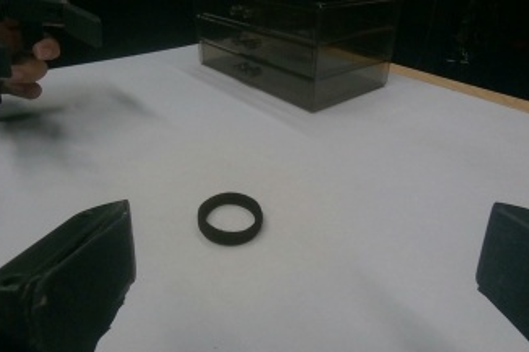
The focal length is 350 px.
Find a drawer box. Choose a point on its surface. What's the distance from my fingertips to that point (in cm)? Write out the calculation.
Where the fingertips would meet: at (296, 215), depth ≈ 11.2 cm
Drawer box: at (302, 42), depth ≈ 35.1 cm
Forward = object depth - fingertip depth = 35.1 - 11.2 = 23.9 cm
Right of the fingertips ≈ 2.5 cm
Down from the fingertips ≈ -15.7 cm
Total distance = √(forward² + right² + down²) = √(23.9² + 2.5² + (-15.7)²) = 28.7 cm
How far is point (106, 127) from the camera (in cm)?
35.3
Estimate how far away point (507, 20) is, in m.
1.50
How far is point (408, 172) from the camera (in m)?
0.28
